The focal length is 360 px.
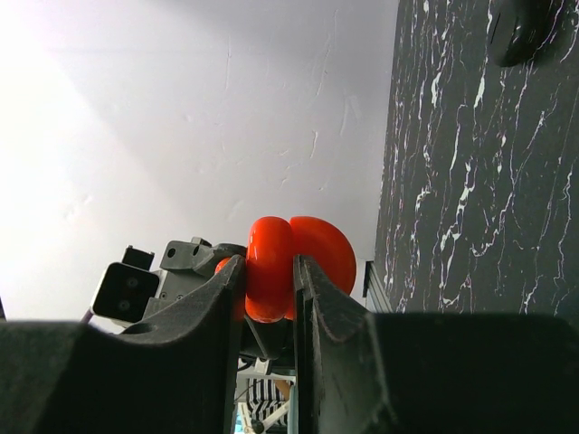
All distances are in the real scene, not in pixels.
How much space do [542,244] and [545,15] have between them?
153mm

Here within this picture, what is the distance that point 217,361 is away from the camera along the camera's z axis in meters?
0.082

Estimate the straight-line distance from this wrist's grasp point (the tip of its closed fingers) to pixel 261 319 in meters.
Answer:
0.026

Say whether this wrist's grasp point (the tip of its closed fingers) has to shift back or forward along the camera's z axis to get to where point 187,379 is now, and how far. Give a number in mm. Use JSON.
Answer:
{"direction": "back", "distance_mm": 92}

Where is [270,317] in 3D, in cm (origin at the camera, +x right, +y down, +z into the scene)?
(-0.8, 4.1, 15.0)

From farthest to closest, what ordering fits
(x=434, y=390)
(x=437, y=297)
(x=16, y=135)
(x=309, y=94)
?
(x=16, y=135) > (x=309, y=94) > (x=437, y=297) > (x=434, y=390)

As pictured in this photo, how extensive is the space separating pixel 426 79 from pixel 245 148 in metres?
0.401

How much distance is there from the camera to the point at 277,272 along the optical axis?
14.2cm

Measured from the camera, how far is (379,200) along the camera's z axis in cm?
78.2

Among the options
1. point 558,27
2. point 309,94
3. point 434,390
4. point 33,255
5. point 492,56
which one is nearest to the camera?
point 434,390

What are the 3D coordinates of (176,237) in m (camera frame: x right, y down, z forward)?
(-0.264, 0.040, 0.830)

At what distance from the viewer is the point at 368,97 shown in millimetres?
717

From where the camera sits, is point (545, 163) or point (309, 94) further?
point (309, 94)

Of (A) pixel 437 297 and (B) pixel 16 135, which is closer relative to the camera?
(A) pixel 437 297

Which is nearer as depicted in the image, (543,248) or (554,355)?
(554,355)

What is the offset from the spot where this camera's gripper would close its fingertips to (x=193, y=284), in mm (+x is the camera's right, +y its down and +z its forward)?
(-62, 30, 108)

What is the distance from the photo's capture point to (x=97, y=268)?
2.827 feet

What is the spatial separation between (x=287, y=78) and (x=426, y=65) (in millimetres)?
314

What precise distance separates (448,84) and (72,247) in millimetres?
860

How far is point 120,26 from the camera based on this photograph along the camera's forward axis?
0.700 m

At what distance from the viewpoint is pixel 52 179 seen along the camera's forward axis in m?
0.799

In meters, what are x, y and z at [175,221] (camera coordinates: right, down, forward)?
(-0.262, 0.002, 0.817)

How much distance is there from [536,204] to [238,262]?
0.721 feet

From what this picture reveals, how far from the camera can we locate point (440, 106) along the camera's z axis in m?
0.424

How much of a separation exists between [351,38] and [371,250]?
0.446m

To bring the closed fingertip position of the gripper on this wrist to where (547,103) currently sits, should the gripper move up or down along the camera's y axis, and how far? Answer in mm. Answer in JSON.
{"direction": "up", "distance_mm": 95}

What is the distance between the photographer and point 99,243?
2.763 feet
